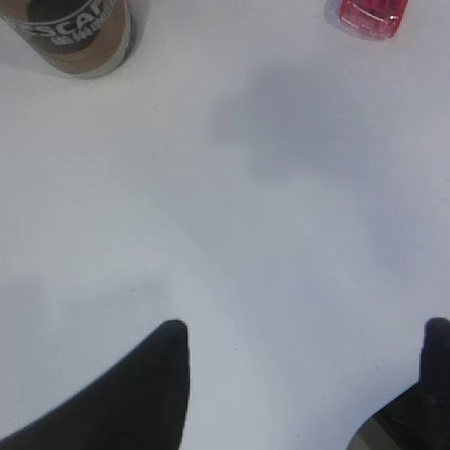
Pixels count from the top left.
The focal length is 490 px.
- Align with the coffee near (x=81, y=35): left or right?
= left
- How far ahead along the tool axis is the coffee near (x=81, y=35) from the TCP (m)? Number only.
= 0.154
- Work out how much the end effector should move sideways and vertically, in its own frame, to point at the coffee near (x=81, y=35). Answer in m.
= left: 0.107, then up: 0.072
